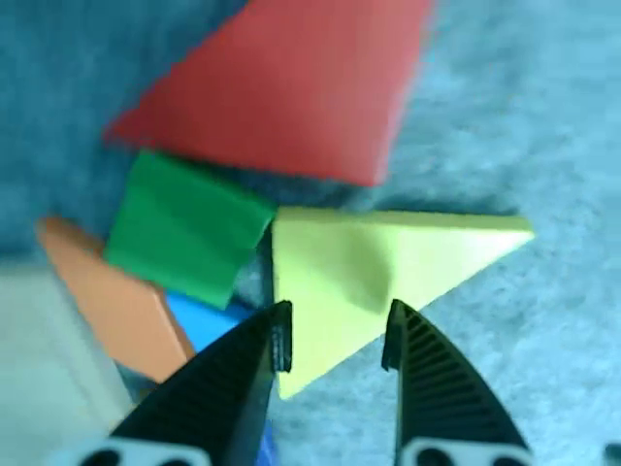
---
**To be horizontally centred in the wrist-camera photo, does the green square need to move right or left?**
right

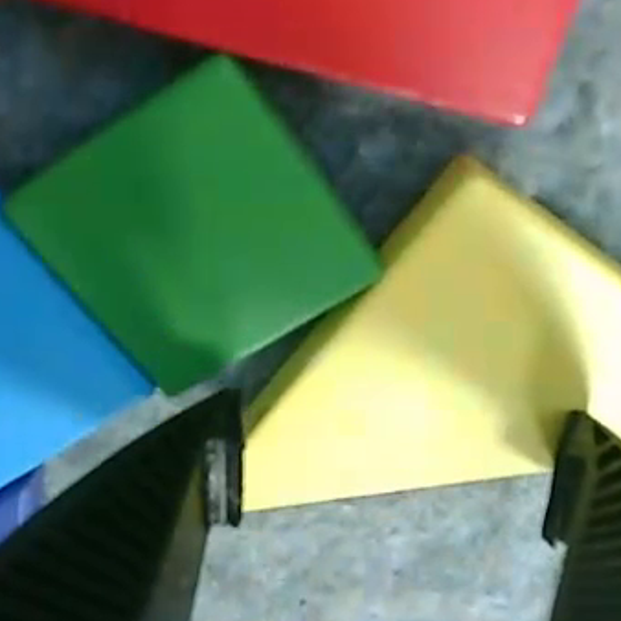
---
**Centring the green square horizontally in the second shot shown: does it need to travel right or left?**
right

